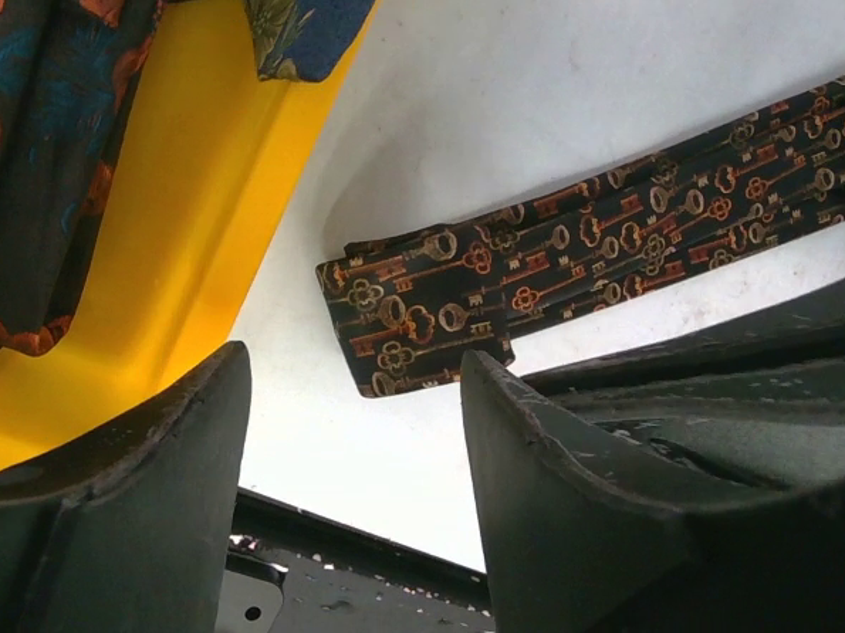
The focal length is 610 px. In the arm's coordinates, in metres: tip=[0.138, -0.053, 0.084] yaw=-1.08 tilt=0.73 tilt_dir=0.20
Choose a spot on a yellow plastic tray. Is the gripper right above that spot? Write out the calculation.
Yellow plastic tray: at (223, 128)
Where the gripper would land: (298, 301)
Error right in the image ≈ -0.025 m
Error up in the image ≈ 0.062 m
Image right, in the arm's axes = (cos(yaw), sin(yaw)) = (cos(-1.08), sin(-1.08)) = (0.471, -0.882)
Image up, in the arm's axes = (-sin(yaw), cos(yaw)) = (0.882, 0.471)
Move = error right × image right + error up × image up = -0.025 × (0.471, -0.882) + 0.062 × (0.882, 0.471) = (0.043, 0.051) m
Goal = tip + move = (0.138, -0.053) + (0.043, 0.051) = (0.181, -0.002) m
Distance to move = √(0.043² + 0.051²) = 0.067 m
Lined up (within 0.02 m)? 0.067 ≥ 0.02, so no
